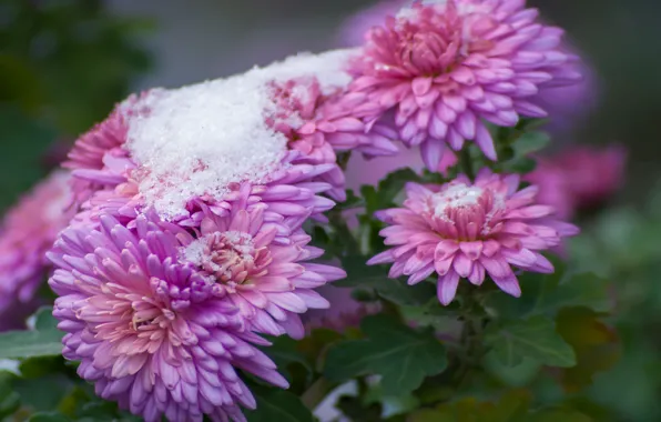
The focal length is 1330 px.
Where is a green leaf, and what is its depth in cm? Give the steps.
Position in the image: (388, 355)
Edges: (326, 358), (445, 354)
Span in the image = √((445 − 326)² + (358 − 354)²) = 119 px
Real span ≈ 3.4 cm
Depth = focal length × real span ÷ span in the image = 1330 × 3.4 ÷ 119 = 38.0 cm
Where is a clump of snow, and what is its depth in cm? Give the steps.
Position in the image: (215, 132)
Edges: (135, 177), (351, 52)
Span in the image = √((351 − 135)² + (177 − 52)²) = 250 px
Real span ≈ 6.8 cm
Depth = focal length × real span ÷ span in the image = 1330 × 6.8 ÷ 250 = 36.2 cm
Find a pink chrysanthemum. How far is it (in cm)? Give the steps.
Position in the image: (470, 233)
Edges: (386, 240), (575, 227)
Span in the image = √((575 − 386)² + (240 − 227)²) = 189 px
Real span ≈ 5.0 cm
Depth = focal length × real span ÷ span in the image = 1330 × 5.0 ÷ 189 = 35.2 cm
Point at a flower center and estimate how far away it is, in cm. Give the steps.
Position in the image: (225, 255)
Edges: (184, 250), (255, 260)
Span in the image = √((255 − 184)² + (260 − 250)²) = 72 px
Real span ≈ 1.8 cm
Depth = focal length × real span ÷ span in the image = 1330 × 1.8 ÷ 72 = 33.2 cm
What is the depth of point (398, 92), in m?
0.376
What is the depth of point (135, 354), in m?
0.330
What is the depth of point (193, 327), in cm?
32.5
